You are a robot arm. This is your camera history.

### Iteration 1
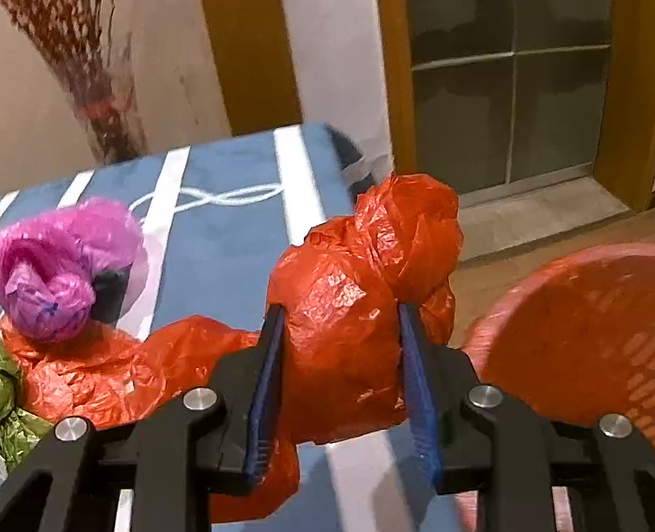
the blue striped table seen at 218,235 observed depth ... 0.34 meters
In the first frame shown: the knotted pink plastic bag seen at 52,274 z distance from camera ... 0.23 meters

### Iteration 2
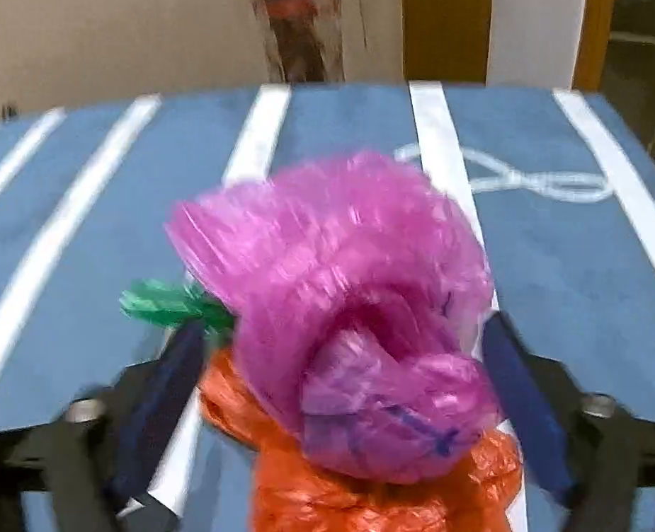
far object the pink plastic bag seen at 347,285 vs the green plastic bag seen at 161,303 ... The green plastic bag
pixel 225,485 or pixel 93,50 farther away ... Pixel 93,50
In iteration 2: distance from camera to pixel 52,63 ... 0.78 meters

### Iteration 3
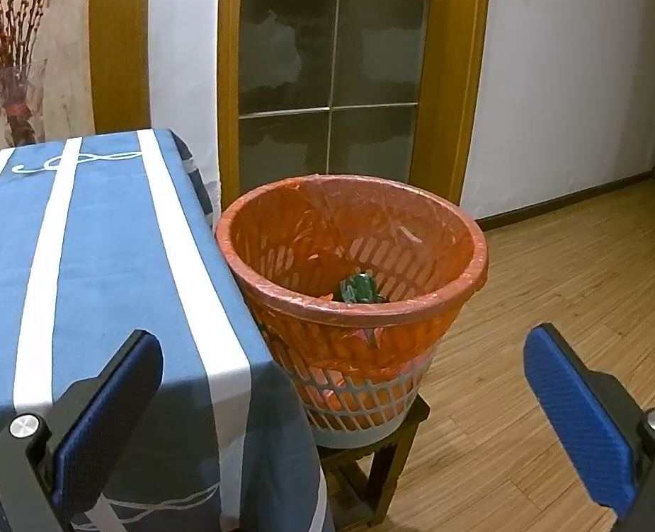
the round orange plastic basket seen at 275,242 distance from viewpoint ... 0.55 meters
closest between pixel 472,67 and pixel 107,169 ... Pixel 107,169
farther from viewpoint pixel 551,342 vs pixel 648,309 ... Pixel 648,309
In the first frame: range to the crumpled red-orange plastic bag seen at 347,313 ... 0.11 meters
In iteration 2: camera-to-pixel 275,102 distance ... 0.35 meters
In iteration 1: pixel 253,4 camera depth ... 0.74 meters
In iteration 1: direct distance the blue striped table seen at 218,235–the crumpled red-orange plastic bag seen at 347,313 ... 0.25 meters
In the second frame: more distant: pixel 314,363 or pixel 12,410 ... Pixel 12,410
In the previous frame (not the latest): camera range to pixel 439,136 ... 0.29 meters
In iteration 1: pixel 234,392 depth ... 0.08 meters
